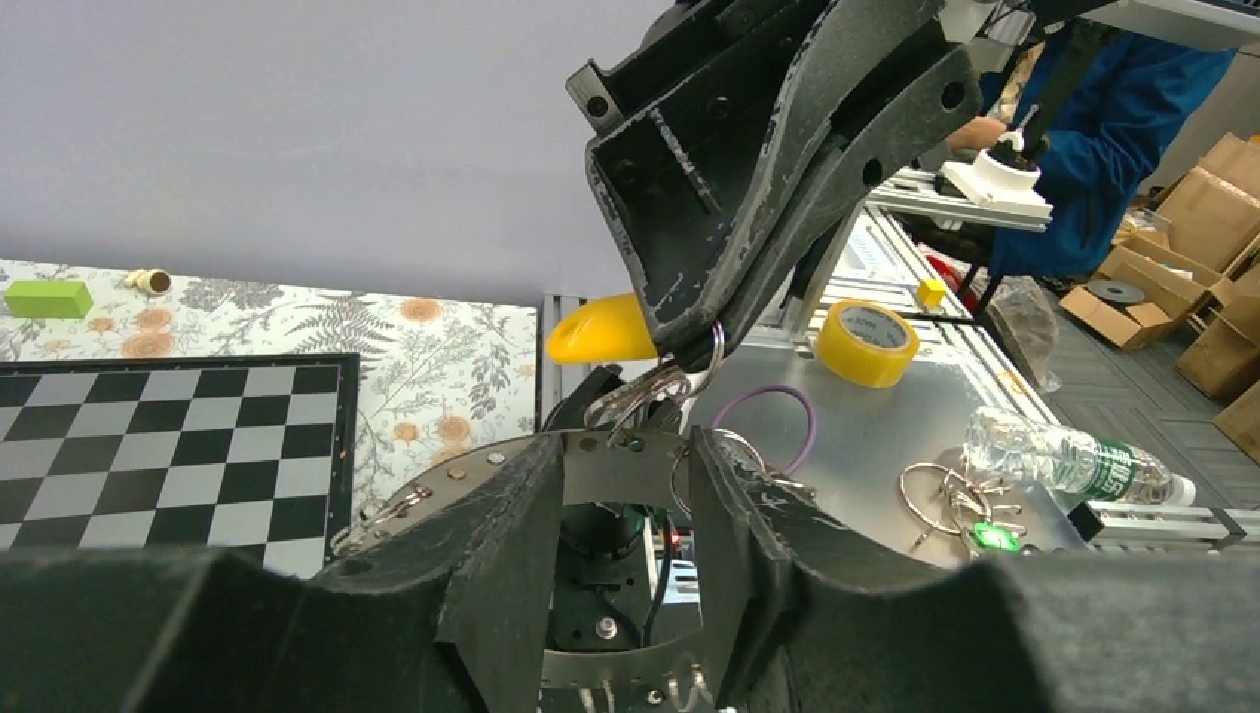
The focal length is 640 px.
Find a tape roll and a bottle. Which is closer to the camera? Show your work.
Tape roll: pixel (866, 321), depth ≈ 74.1 cm
Bottle: pixel (1069, 464), depth ≈ 61.6 cm
Depths: 61.6 < 74.1
Answer: bottle
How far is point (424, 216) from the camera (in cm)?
66.0
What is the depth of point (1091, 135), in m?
1.175
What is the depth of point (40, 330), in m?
0.554
